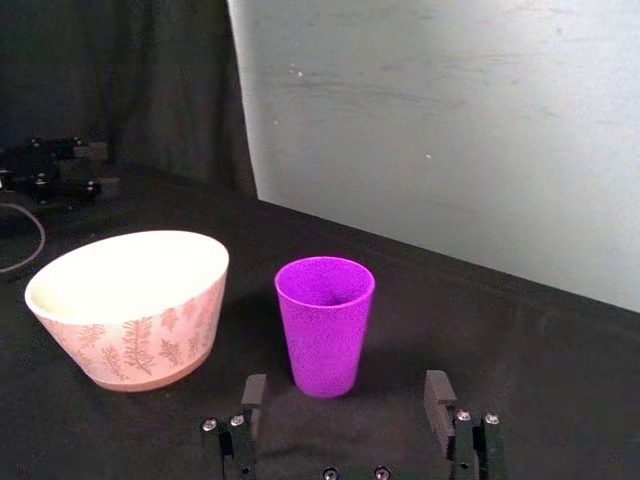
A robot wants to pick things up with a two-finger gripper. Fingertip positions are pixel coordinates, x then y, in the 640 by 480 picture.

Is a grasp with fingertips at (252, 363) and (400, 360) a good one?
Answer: No

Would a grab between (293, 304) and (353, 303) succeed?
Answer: No

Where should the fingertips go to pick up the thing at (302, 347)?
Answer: [[262, 314], [387, 313]]

